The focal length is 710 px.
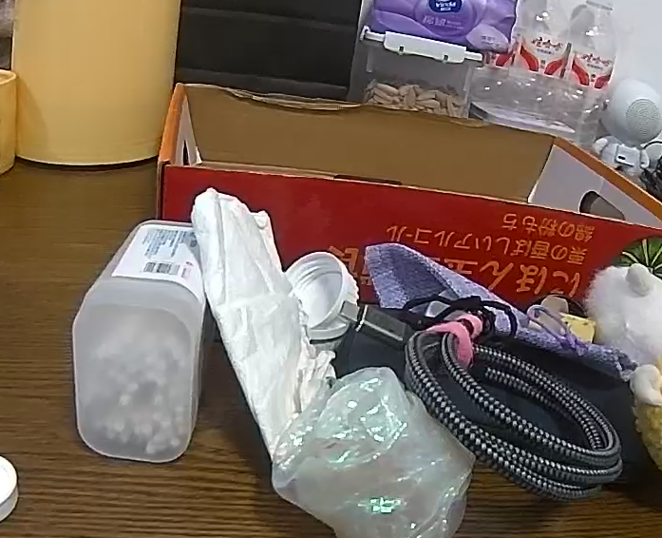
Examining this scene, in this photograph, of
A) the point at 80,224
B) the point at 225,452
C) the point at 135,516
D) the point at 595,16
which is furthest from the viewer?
the point at 595,16

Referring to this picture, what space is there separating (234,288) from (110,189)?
29.3 cm

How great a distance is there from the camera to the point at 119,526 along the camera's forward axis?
0.22m

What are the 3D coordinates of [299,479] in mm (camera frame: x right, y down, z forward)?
(-10, 63, 209)

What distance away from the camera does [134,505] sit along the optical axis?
0.755 feet

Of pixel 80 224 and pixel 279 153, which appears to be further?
pixel 279 153

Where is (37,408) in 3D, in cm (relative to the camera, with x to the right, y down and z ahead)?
(-12.1, 5.4, 27.0)

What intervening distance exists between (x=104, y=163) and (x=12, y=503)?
38.8cm

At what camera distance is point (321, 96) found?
699 millimetres

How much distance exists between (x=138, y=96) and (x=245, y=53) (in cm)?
15.9

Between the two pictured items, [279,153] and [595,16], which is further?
[595,16]

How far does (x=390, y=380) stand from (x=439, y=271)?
0.406 feet

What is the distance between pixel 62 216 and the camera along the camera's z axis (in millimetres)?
458

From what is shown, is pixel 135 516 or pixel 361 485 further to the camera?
pixel 135 516

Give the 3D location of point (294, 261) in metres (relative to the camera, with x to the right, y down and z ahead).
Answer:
(-0.019, -0.004, 0.376)

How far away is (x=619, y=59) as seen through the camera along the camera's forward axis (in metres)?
0.83

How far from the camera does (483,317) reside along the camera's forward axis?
294 millimetres

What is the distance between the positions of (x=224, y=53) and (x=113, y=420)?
50.9 cm

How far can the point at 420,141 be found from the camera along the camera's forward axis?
59.6 centimetres

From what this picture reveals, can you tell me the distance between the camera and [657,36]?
0.82 m

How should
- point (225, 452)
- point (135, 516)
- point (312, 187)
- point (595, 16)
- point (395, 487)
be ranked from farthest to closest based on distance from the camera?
point (595, 16), point (312, 187), point (225, 452), point (135, 516), point (395, 487)

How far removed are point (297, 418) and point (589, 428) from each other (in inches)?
4.42

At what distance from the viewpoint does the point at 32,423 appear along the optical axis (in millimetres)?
260
